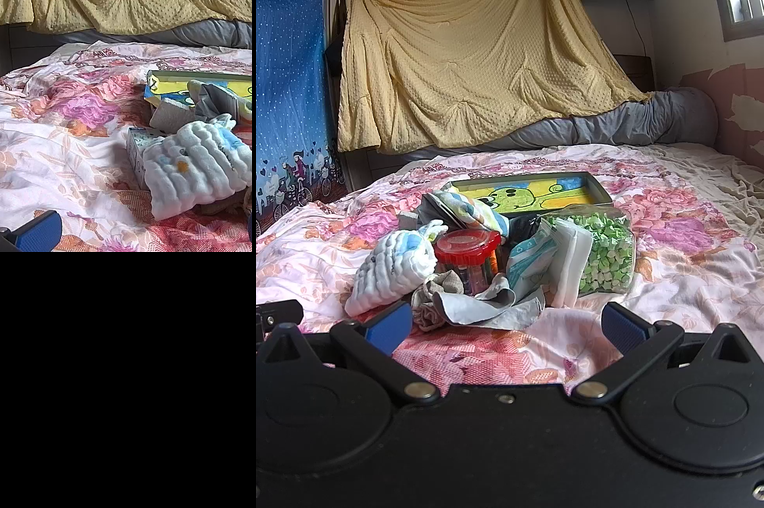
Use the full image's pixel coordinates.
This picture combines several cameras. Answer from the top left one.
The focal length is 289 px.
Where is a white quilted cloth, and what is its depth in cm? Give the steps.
Pixel: (202, 163)
Endpoints: (144, 182), (247, 147)
Apparent size = sqrt((247 - 144)^2 + (182 - 147)^2) = 109 px
Real size ≈ 11.2 cm
Depth = focal length * real size / apparent size = 289 * 11.2 / 109 = 29.7 cm
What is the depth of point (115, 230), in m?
0.239
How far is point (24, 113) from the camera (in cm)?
43.2
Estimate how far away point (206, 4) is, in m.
1.266
